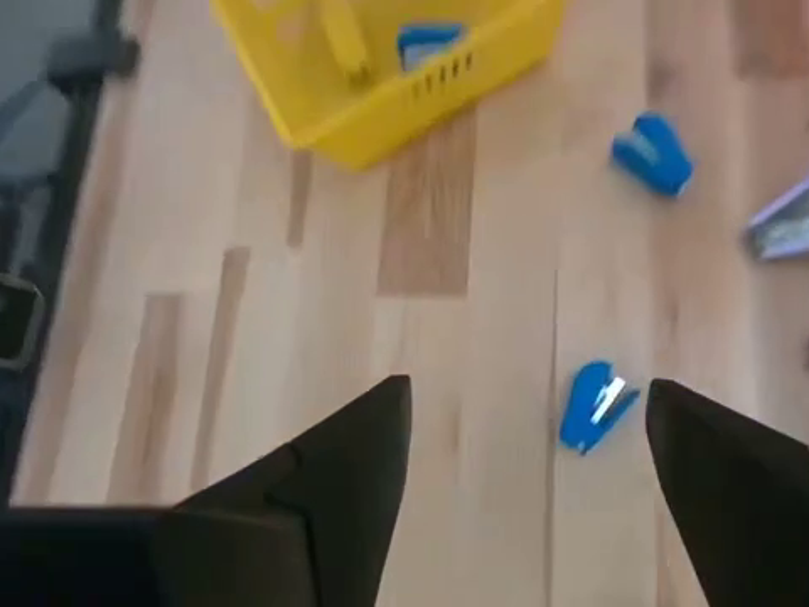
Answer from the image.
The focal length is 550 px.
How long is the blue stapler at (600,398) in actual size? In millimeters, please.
That's around 36 millimeters.
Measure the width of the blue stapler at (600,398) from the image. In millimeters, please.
22 millimeters or so.
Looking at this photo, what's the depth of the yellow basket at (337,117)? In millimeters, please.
Approximately 238 millimeters.
